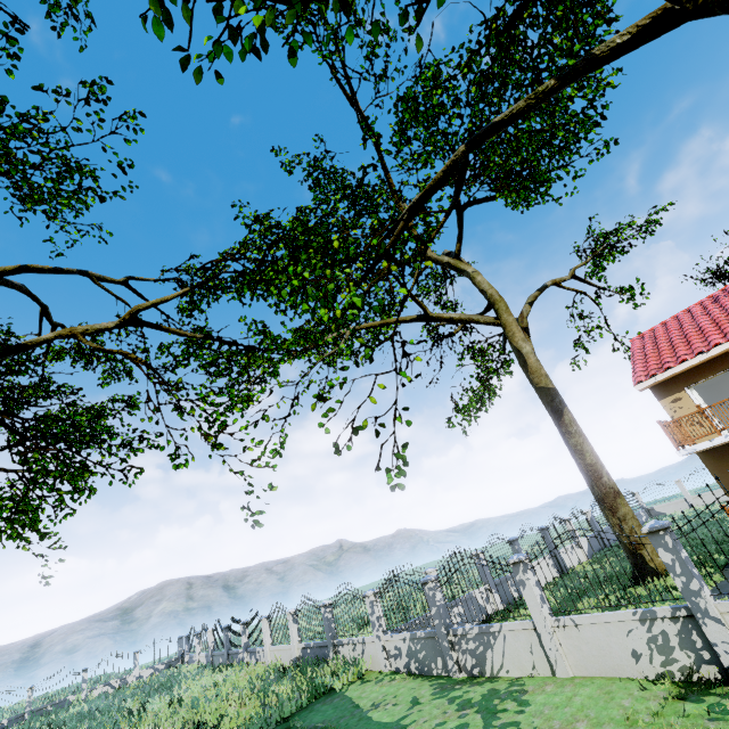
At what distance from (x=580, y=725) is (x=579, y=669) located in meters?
2.26

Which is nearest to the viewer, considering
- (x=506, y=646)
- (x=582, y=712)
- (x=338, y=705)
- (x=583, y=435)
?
(x=582, y=712)

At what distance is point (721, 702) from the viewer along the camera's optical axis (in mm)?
5398

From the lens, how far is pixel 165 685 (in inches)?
834

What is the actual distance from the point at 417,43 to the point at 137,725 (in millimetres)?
21647

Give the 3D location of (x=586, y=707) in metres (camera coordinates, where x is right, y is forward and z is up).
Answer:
(3.82, 6.28, -5.92)

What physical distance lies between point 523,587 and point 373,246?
28.1ft

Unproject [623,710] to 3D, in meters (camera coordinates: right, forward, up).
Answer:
(4.19, 5.89, -5.59)

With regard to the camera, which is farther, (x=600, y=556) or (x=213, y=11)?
(x=600, y=556)

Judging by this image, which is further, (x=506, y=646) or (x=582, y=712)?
(x=506, y=646)

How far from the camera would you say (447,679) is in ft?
32.2

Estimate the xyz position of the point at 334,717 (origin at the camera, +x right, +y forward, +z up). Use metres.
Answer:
(-0.78, 9.45, -9.14)

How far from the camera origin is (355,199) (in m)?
24.0

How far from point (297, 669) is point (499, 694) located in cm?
1075

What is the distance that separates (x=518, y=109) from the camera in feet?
20.5

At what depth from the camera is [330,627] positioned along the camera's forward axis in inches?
575

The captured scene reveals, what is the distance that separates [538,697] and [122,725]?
13850 mm

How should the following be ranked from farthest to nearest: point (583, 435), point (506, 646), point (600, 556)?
point (600, 556) → point (583, 435) → point (506, 646)

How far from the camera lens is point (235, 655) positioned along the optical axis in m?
21.7

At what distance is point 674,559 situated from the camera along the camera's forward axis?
660cm

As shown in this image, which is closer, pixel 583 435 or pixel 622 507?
pixel 622 507

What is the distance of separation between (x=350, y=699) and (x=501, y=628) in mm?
4971

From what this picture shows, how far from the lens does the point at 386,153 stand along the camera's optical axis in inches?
541
